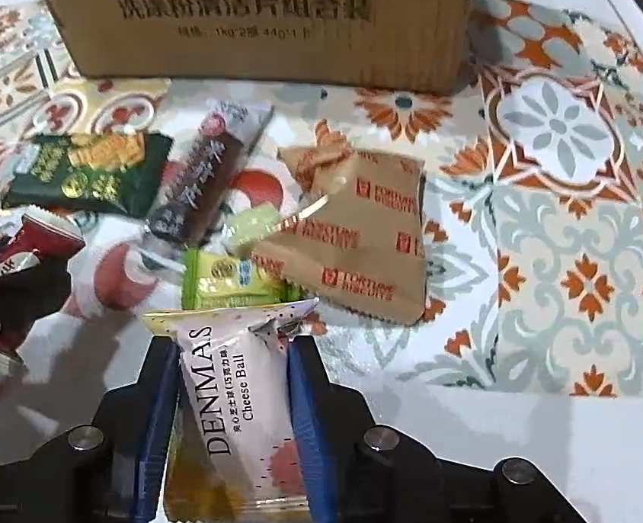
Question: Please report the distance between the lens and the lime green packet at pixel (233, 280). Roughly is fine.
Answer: about 0.17 m

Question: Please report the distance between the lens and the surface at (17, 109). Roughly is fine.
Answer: about 0.26 m

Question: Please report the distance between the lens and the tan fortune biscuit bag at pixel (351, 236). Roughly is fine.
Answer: about 0.17 m

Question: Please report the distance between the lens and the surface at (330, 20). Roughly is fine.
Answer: about 0.21 m

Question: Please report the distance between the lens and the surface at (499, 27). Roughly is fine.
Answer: about 0.28 m

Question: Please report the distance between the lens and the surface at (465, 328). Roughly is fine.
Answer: about 0.18 m

